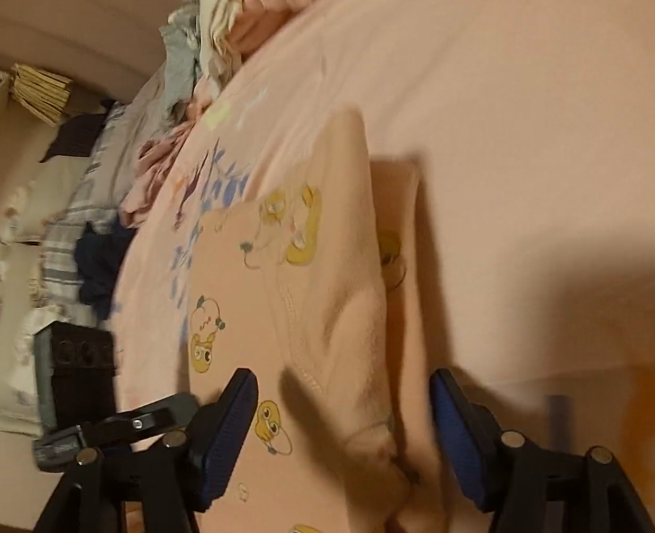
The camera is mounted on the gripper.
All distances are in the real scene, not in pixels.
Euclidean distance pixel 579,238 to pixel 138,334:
56 centimeters.
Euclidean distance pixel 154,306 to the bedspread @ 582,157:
50 centimeters.
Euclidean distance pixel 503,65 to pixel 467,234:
10 centimeters.
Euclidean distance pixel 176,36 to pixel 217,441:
79 centimeters.
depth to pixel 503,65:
13 centimeters.
